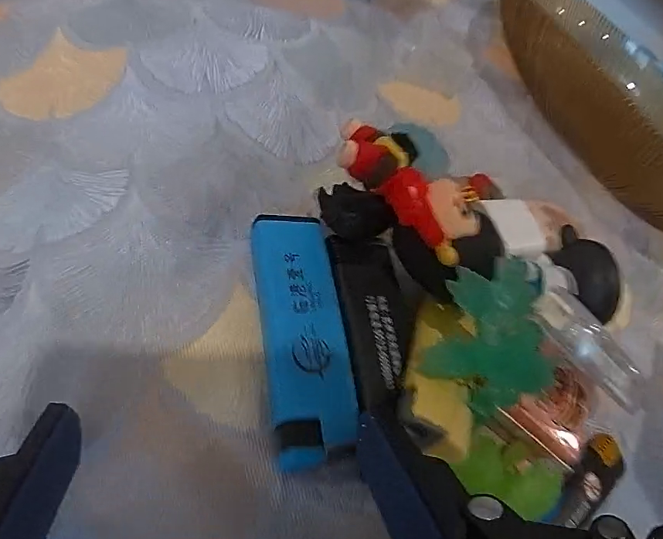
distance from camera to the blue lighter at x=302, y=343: 13.6 centimetres
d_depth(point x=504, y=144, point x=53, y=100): 10.5 centimetres
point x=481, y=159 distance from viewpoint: 24.5 centimetres
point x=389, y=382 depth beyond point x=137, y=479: 3.0 centimetres
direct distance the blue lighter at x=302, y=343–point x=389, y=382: 2.9 centimetres
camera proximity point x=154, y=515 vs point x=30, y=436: point x=30, y=436
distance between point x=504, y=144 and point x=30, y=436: 27.0 centimetres
